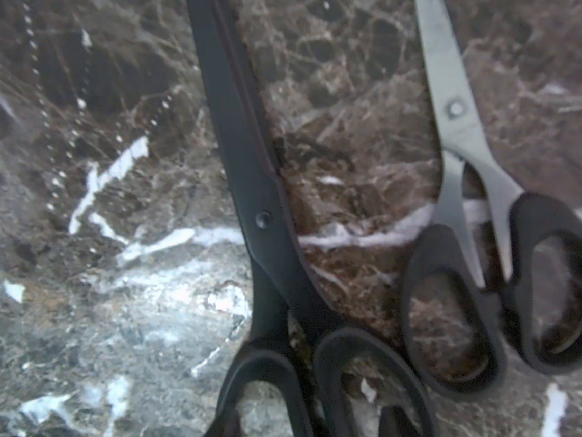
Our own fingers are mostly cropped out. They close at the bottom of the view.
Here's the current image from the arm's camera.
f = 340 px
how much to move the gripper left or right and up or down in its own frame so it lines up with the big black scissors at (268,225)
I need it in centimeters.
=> Shift 1.1 cm left and 4.7 cm up.
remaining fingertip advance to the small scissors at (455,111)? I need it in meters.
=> 0.032 m ahead.
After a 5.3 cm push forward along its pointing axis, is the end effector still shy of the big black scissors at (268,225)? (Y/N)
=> N
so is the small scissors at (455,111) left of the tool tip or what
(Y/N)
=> N
